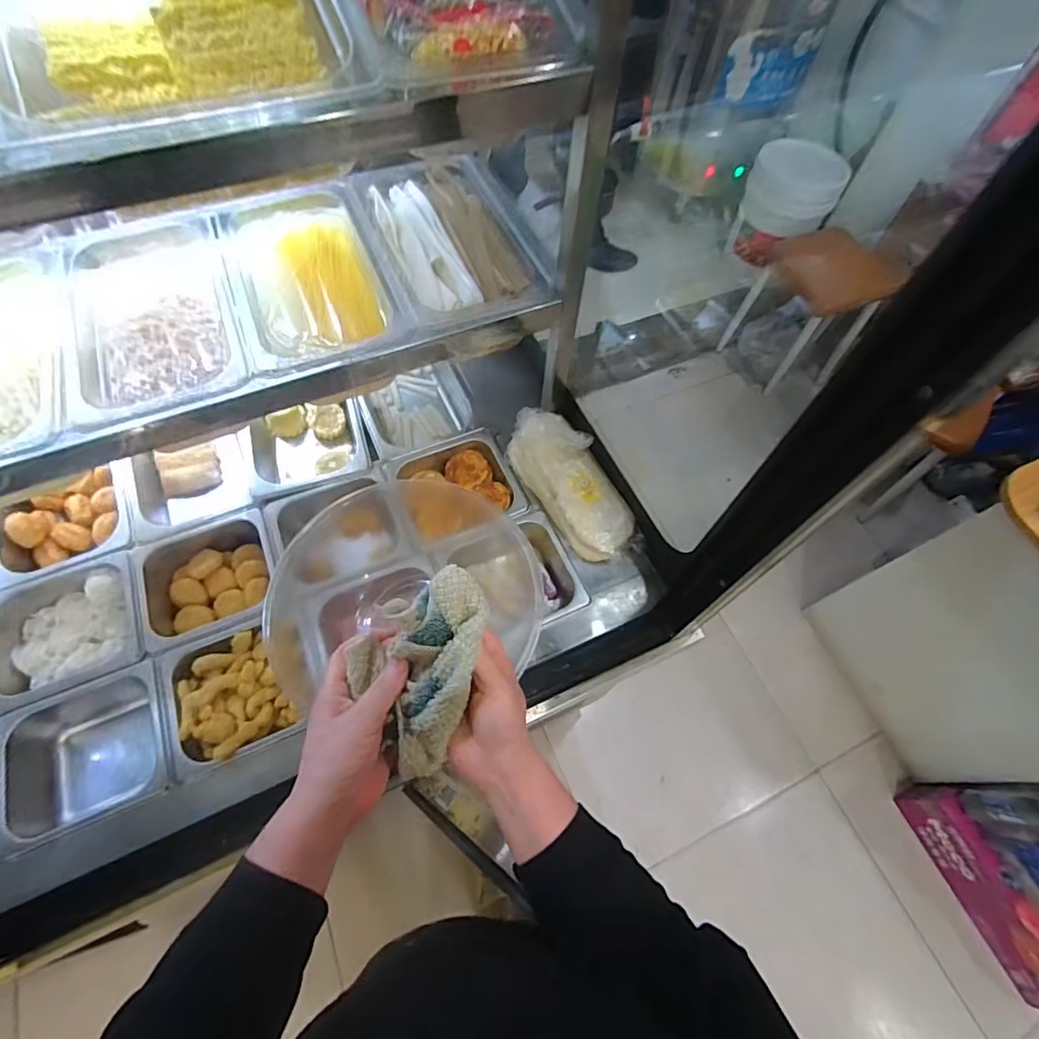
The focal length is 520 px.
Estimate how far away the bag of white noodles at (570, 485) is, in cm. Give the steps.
Edge pixels: (520, 411), (623, 550)
True span ≈ 24.7 cm
Apparent span = √((623 − 520)² + (550 − 411)²) = 173 px
Depth = focal length × true span ÷ apparent span = 520 × 24.7 ÷ 173 = 74.2 cm
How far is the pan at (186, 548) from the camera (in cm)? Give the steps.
Edge pixels: (135, 599), (264, 556)
True span ≈ 18.8 cm
Apparent span = √((264 − 135)² + (599 − 556)²) = 136 px
Depth = focal length × true span ÷ apparent span = 520 × 18.8 ÷ 136 = 71.9 cm
